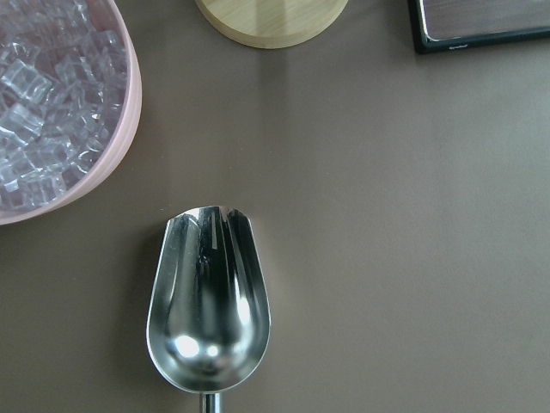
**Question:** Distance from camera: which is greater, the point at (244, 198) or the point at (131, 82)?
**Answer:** point at (244, 198)

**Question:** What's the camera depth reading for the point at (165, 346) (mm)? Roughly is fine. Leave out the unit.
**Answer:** 321

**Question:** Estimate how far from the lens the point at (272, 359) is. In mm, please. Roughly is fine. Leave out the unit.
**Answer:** 351

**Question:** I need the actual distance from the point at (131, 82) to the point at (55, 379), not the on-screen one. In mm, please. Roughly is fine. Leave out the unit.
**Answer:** 272

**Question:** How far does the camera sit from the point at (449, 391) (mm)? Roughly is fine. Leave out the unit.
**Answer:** 346

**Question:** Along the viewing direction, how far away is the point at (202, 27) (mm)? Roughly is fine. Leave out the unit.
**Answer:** 365

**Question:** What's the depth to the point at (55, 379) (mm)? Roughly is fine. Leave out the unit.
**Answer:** 354

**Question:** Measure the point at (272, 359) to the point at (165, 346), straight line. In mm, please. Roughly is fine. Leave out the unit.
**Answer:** 94

